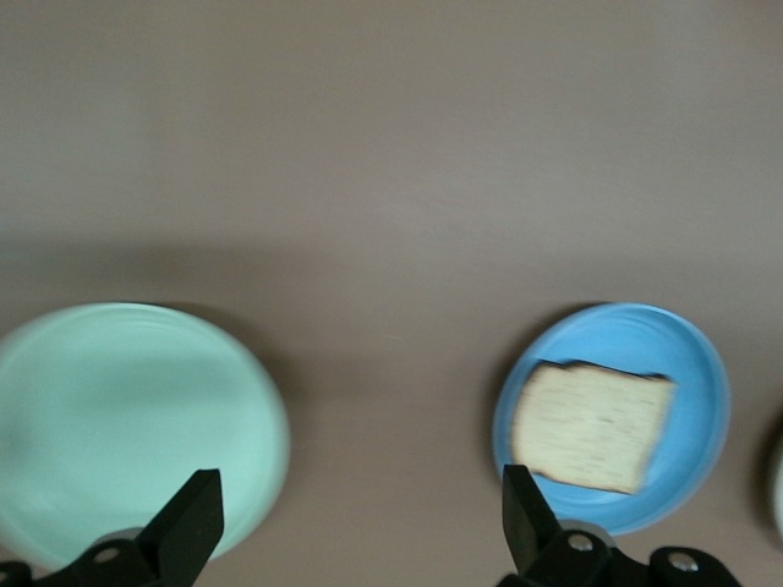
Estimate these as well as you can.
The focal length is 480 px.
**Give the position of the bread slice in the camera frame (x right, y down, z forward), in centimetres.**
15.8, 10.0, 38.5

